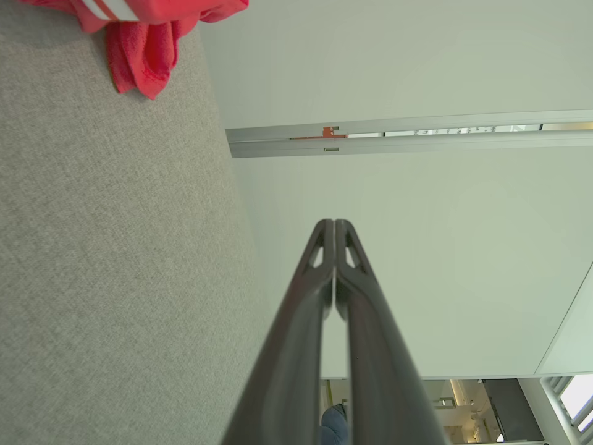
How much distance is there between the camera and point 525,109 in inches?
23.55

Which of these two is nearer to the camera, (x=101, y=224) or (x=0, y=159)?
(x=0, y=159)

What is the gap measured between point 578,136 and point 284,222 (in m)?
0.746

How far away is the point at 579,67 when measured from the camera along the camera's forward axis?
54.0 centimetres

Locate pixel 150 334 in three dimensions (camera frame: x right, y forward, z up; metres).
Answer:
(-0.105, 0.229, -0.081)

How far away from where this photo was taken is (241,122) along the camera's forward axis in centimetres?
69.3

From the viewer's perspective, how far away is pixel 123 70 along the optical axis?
194 millimetres

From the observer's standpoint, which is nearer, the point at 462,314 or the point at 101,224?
the point at 101,224

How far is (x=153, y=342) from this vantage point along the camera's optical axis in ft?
0.761

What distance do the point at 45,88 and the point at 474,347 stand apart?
1.313 m

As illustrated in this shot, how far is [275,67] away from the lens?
61.8 cm

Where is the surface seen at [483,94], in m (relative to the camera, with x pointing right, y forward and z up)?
(0.399, 0.593, 0.272)

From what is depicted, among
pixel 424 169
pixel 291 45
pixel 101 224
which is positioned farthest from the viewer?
pixel 424 169

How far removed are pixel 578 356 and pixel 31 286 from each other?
5.199 ft

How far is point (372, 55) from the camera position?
1.905ft

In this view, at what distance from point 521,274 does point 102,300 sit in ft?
3.452

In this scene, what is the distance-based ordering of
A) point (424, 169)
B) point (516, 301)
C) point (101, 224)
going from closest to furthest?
point (101, 224), point (424, 169), point (516, 301)

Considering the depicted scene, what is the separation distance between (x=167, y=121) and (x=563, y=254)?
1.064 metres

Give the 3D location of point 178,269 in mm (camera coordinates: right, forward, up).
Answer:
(-98, 264, -39)

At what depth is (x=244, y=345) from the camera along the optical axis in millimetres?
406

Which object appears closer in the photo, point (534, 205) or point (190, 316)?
point (190, 316)

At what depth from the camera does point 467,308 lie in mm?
955

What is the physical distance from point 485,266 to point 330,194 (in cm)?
52.6
